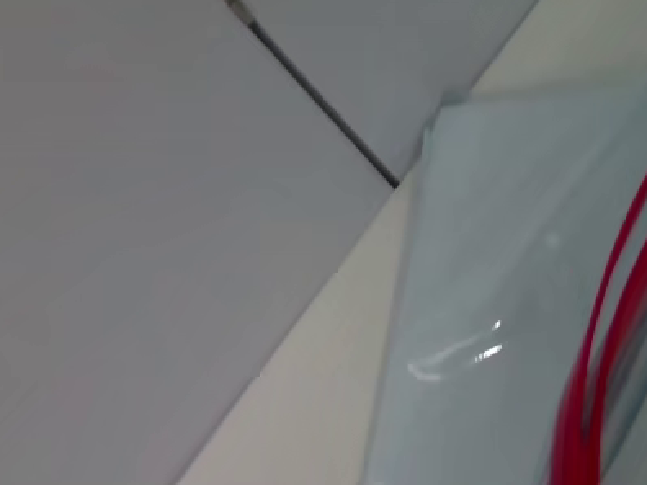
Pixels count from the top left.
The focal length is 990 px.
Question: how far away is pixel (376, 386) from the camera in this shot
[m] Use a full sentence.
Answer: In camera coordinates, pixel (376, 386) has a depth of 0.395 meters.

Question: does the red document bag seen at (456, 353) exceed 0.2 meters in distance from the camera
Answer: yes

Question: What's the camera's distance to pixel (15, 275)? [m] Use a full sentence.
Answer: Pixel (15, 275) has a depth from the camera of 0.338 meters.

